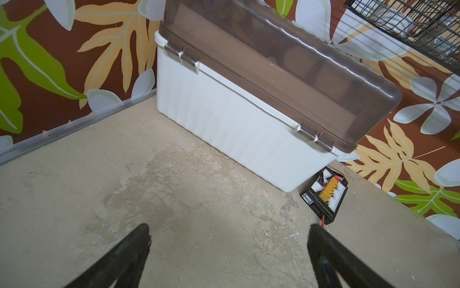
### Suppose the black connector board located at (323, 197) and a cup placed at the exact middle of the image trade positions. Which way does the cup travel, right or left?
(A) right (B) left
(A) right

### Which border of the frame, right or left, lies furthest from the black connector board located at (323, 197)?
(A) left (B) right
(A) left

